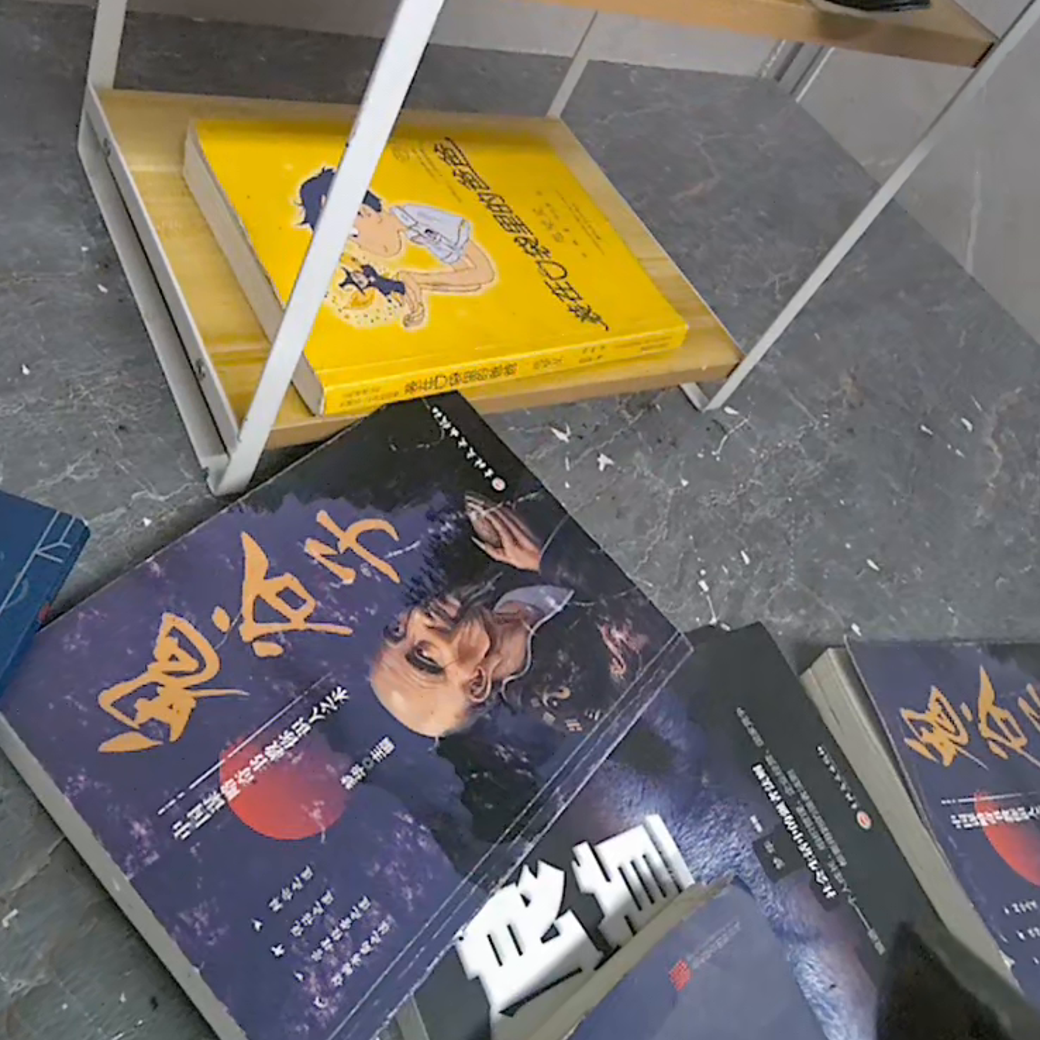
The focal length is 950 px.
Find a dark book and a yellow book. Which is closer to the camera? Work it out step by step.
Dark book: pixel (309, 725), depth: about 29.2 cm
Yellow book: pixel (486, 283), depth: about 42.6 cm
Comparison: 29.2 < 42.6
Answer: dark book
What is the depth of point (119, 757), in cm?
27.0
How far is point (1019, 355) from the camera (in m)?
0.729
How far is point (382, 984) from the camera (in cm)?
25.0
